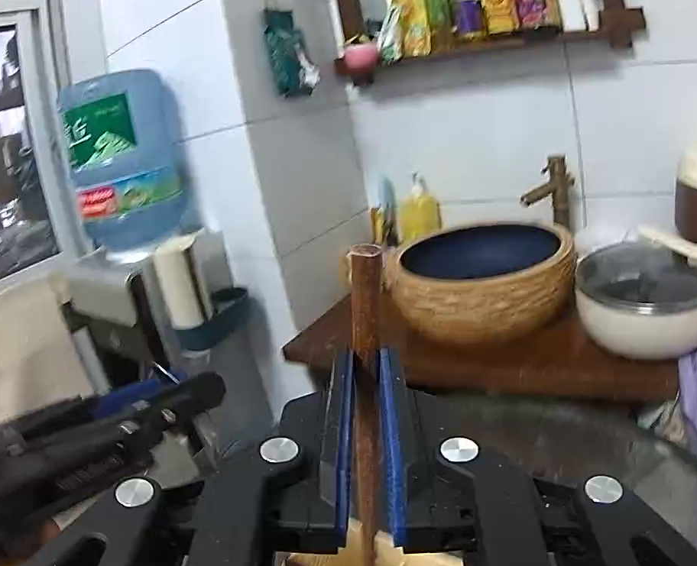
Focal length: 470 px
The estimated depth of point (276, 352) from the camera is 115.0 centimeters.
A straight line from point (72, 292) to point (24, 218) would be 25.6 centimeters long.
From the camera's viewpoint, the closer of point (89, 362) and point (576, 90) is point (576, 90).
Point (23, 338) sits 95.9 centimeters from the camera.
The estimated depth of point (607, 298) from the camera is 66.3 centimeters.
Point (72, 292) appears at a camera distance of 102.7 centimeters.
Between point (89, 362) and point (576, 90), the distance is 138.8 centimeters.
